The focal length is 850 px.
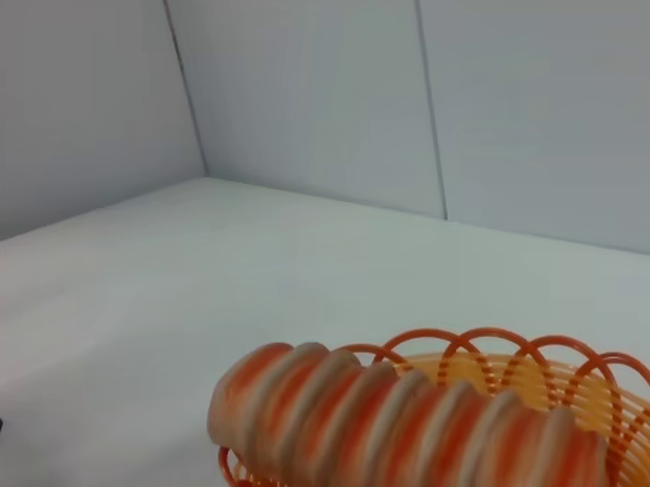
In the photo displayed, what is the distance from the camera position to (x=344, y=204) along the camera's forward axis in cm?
79.8

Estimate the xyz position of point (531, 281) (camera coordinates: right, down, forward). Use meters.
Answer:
(0.132, 0.024, 0.541)

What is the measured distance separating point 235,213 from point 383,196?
16.3 cm

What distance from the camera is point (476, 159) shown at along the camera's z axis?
645 millimetres

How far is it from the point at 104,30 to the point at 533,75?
0.555 meters

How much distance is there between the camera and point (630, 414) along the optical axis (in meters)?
0.322

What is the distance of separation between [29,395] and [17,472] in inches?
3.65

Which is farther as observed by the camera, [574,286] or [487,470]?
[574,286]

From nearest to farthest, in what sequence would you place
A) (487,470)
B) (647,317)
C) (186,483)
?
(487,470) → (186,483) → (647,317)

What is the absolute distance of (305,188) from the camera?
0.865 meters

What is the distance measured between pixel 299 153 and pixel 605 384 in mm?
565

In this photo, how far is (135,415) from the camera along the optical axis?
470 mm

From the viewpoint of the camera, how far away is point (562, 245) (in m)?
0.588

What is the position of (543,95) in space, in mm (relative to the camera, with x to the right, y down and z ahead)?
(146, -99, 572)

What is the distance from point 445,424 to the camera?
280 mm

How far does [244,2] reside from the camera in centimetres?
84.1

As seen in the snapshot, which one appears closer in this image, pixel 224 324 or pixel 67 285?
pixel 224 324

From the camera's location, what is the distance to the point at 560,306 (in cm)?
49.6

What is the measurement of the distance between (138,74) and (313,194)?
0.916 ft

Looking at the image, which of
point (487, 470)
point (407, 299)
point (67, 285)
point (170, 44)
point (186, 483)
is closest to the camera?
point (487, 470)

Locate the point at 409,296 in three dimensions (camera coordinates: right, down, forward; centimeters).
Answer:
(5.5, 3.5, 55.6)

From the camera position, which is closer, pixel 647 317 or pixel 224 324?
pixel 647 317

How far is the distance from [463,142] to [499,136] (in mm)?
38
